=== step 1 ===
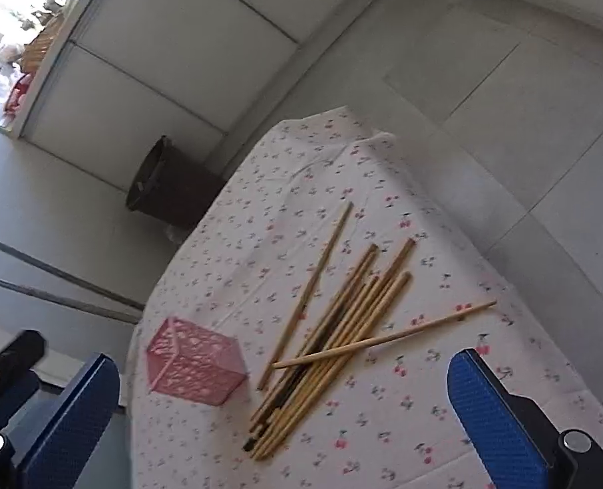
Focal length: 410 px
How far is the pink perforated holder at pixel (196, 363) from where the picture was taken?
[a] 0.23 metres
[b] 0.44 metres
[b] 0.44 metres
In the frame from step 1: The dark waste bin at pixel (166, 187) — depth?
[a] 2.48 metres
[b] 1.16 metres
[b] 1.16 metres
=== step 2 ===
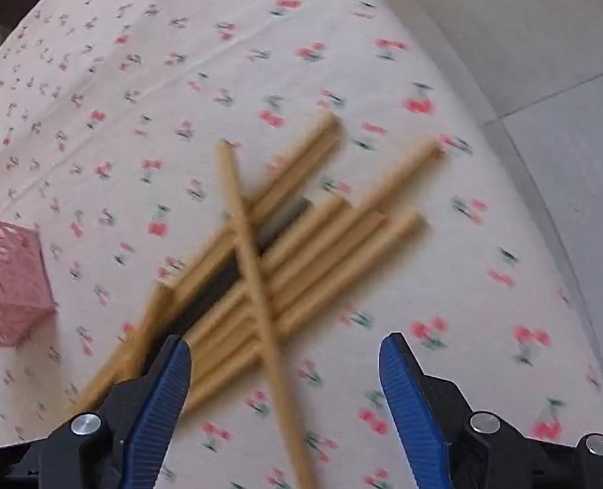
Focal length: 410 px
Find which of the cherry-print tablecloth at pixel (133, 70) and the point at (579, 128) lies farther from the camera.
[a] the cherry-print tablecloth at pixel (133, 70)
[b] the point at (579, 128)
[b] the point at (579, 128)
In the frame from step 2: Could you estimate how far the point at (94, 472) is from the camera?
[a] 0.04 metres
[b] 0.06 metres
[b] 0.06 metres
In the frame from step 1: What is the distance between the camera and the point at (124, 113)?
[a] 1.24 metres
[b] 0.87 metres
[a] 1.24 metres
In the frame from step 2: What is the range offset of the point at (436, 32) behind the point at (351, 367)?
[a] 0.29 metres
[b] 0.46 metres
[a] 0.29 metres
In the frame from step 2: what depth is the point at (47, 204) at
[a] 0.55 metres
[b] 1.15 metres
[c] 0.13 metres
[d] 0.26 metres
[d] 0.26 metres
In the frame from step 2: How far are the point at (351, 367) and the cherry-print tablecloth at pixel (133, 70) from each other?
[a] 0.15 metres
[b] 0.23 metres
[b] 0.23 metres
